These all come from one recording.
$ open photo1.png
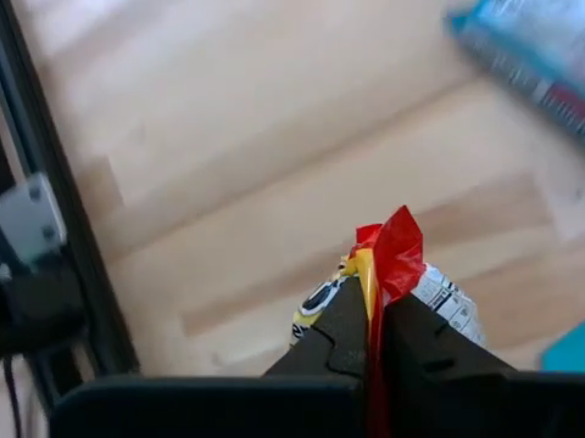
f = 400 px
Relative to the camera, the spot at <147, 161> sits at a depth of 29.3 centimetres.
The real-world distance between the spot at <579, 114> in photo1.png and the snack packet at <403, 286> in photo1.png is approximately 15.3 centimetres.
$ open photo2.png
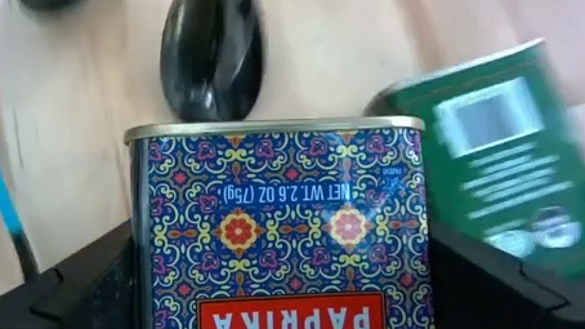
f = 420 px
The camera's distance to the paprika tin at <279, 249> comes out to 8.2 centimetres.
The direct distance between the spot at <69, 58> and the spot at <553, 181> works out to 18.5 centimetres.
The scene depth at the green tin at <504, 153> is 13.4 centimetres.
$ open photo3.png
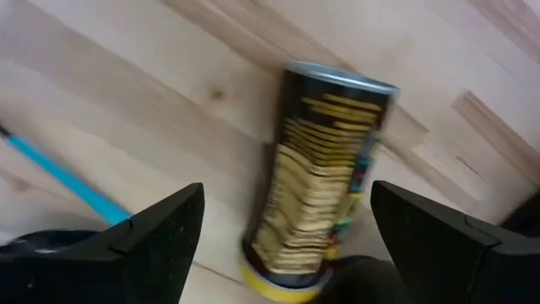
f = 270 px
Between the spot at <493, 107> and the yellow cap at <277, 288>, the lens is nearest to the yellow cap at <277, 288>.
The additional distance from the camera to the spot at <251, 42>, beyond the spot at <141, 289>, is 6.9 centimetres.
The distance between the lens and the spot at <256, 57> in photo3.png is 13.5 centimetres.
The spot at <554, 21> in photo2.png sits 18.9 centimetres from the camera.
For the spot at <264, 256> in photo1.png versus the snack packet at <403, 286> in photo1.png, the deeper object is the spot at <264, 256> in photo1.png.
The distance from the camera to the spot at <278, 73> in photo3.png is 13.9 centimetres.
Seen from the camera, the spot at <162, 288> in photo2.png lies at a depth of 7.8 centimetres.
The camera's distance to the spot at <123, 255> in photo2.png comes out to 7.6 centimetres.
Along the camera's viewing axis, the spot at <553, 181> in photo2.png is 13.4 centimetres out.
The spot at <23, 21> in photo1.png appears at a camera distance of 32.8 centimetres.
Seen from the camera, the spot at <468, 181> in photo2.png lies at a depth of 13.1 centimetres.
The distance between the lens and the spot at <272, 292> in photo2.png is 8.0 centimetres.
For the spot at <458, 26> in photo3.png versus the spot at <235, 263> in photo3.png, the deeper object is the spot at <235, 263> in photo3.png.
